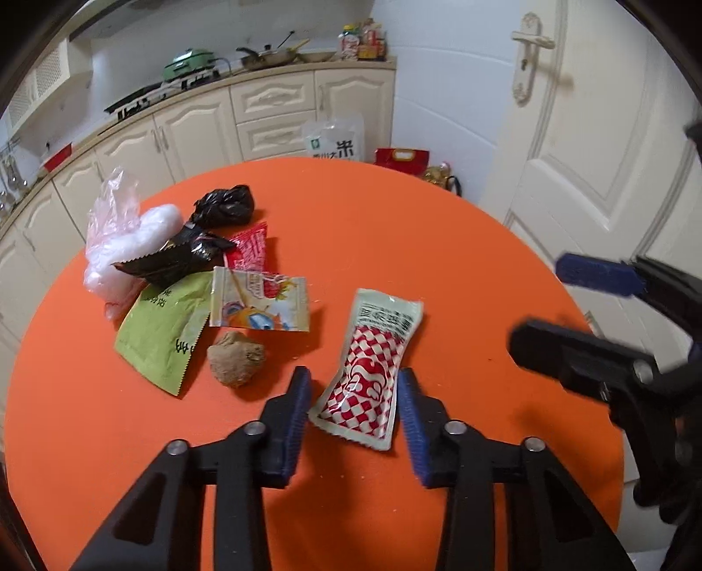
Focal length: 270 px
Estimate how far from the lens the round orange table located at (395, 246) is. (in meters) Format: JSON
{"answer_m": 0.213}
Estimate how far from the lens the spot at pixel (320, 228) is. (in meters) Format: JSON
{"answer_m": 0.230}
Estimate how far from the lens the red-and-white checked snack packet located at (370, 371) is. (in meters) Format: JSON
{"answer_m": 0.135}
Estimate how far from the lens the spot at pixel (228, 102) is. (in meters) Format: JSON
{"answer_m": 1.017}
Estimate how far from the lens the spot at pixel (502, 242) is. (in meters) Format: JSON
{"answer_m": 0.219}
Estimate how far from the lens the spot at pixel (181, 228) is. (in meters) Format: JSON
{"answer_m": 0.191}
